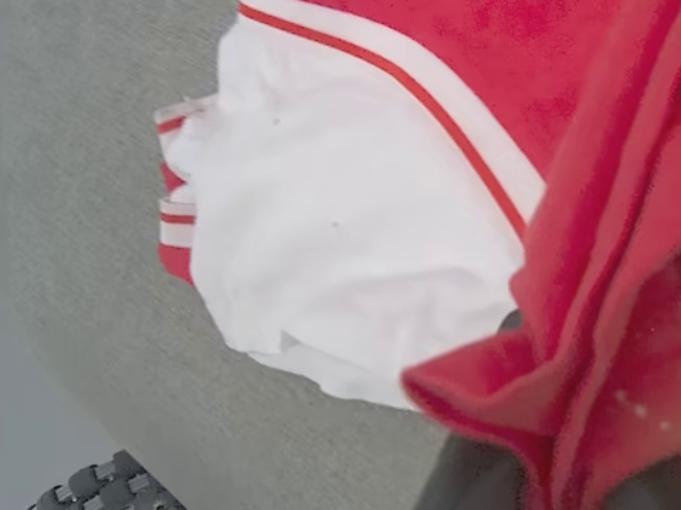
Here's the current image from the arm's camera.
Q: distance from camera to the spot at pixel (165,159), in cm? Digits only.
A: 28.4
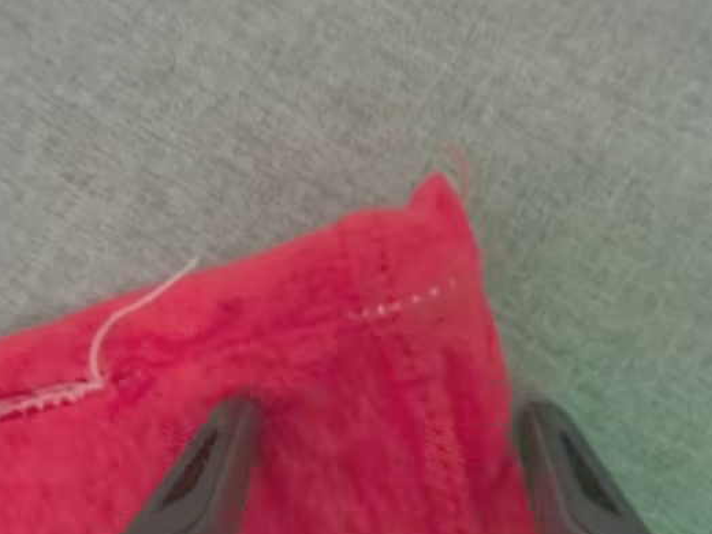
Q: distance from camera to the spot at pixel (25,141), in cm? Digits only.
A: 12.7
